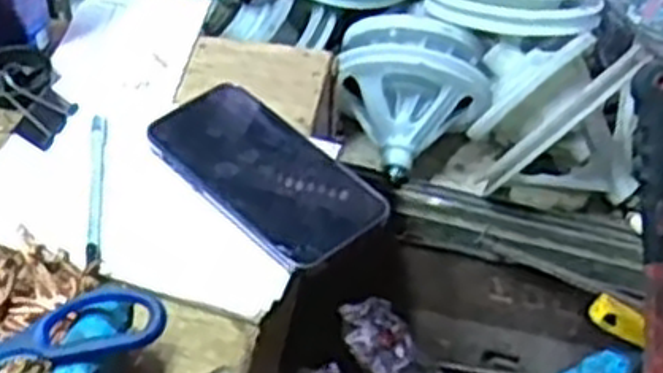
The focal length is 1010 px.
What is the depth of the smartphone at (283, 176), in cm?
65.1
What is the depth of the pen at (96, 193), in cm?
65.5
